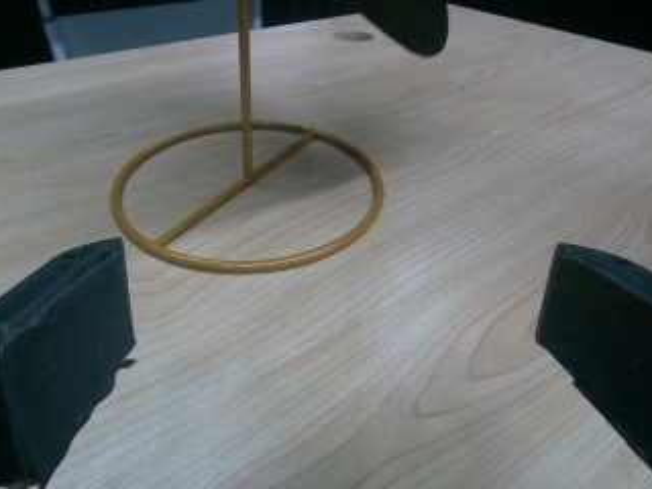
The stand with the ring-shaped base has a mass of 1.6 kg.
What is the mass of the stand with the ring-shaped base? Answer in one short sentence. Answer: The stand has a mass of 1.6 kg.
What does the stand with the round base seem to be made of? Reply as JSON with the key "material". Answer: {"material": "metal"}
How far does the camera sit from the thin upright post at column 245, row 100, in cm? Answer: 23.3 centimeters
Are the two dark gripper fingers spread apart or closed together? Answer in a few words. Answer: Spread apart
distance from camera to the spot at column 239, row 384, in cm? Answer: 16.2 centimeters
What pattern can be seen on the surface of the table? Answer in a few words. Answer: Wavy wood grain lines
I want to know how far the spot at column 377, row 180 is from the camera. [cm] Answer: 27.0 centimeters
